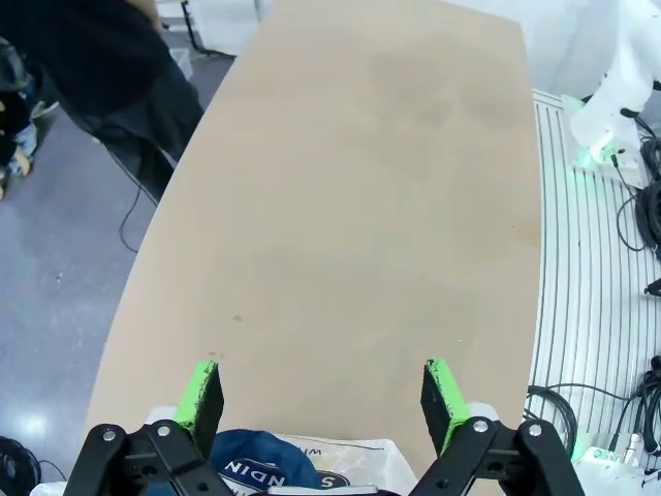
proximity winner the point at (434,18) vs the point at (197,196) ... the point at (197,196)
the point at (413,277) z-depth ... 19.7 in
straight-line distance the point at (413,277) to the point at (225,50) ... 74.0 in
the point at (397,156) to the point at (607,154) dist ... 23.0 in
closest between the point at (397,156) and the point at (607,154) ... the point at (397,156)
